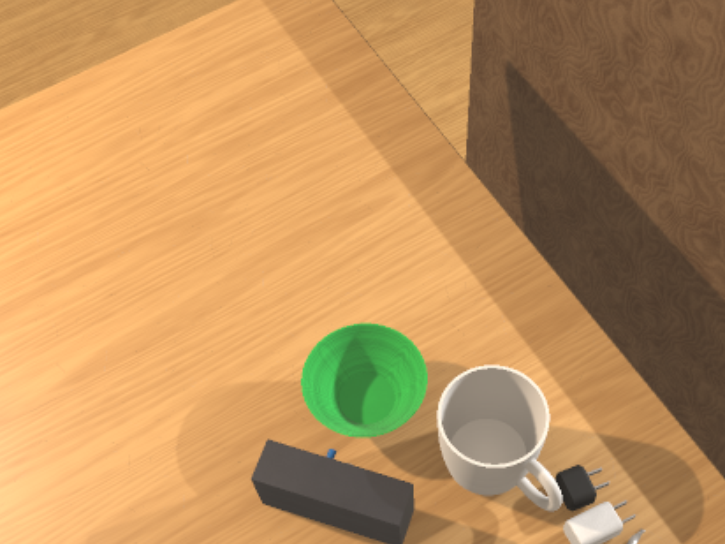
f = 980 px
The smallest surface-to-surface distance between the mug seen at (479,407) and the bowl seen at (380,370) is 2.0 centimeters.
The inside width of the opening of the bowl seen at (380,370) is 10.1 centimeters.
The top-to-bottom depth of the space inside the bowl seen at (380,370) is 3.8 centimeters.
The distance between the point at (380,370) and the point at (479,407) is 9.2 centimeters.
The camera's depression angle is 58 degrees.
